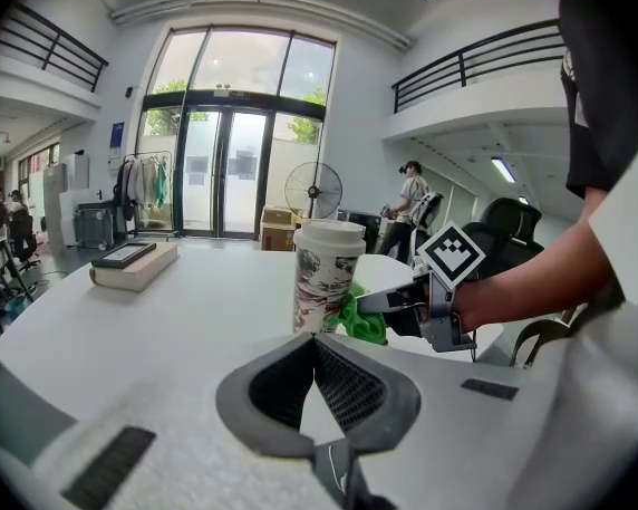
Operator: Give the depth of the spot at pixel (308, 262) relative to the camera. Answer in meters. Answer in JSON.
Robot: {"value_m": 0.185}
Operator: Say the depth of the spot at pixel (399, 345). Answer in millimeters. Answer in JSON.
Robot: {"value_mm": 269}
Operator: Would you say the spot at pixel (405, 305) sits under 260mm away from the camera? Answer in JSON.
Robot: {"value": true}
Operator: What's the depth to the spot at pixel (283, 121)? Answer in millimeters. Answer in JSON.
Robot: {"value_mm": 2519}
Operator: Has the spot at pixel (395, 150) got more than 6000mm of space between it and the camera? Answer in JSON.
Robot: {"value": false}
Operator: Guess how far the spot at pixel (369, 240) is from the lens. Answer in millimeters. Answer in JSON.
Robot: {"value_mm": 2775}
